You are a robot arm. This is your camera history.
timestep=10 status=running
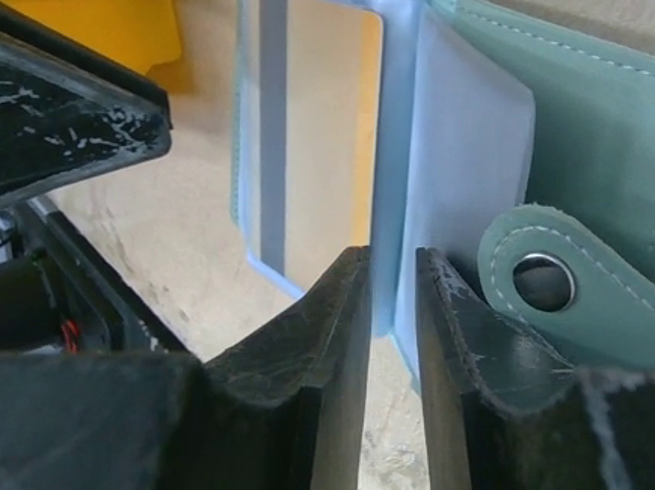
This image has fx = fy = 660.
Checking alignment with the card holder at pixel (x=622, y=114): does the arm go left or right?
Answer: right
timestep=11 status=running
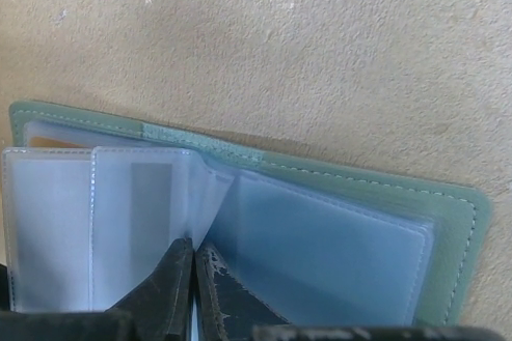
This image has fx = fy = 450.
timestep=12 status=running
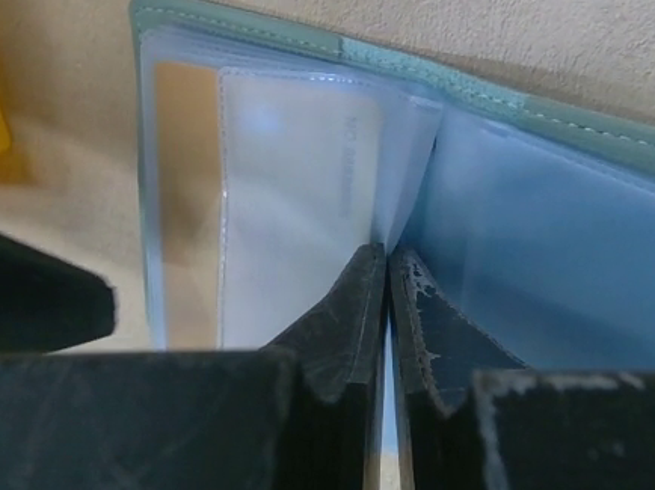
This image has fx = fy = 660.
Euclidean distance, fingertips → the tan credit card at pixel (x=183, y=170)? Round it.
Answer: around 6 cm
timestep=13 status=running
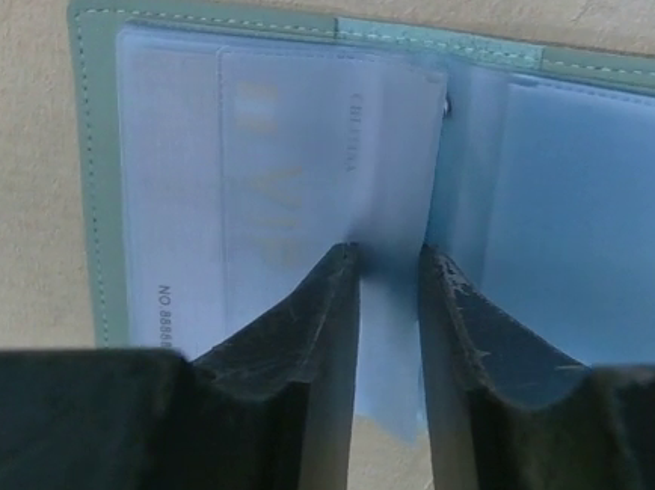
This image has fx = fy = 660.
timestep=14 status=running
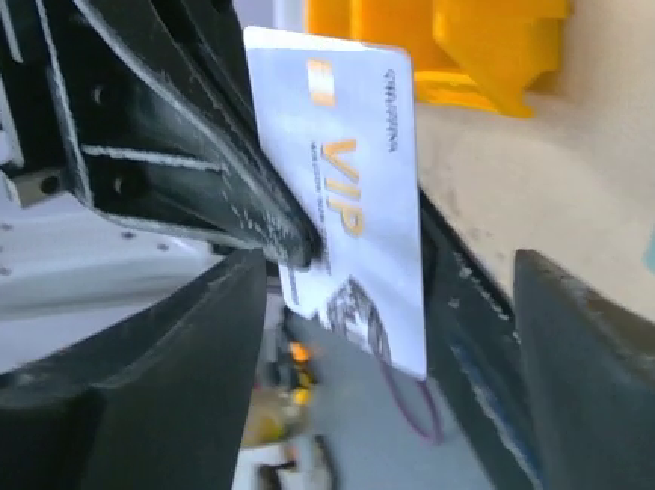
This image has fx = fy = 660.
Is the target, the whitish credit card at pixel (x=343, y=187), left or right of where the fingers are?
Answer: left
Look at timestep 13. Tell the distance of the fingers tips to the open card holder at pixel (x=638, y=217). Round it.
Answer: around 6 cm
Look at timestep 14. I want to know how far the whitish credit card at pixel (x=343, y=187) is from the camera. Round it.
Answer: around 16 cm
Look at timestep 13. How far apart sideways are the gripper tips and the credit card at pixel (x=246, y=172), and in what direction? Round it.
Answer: left 3 cm
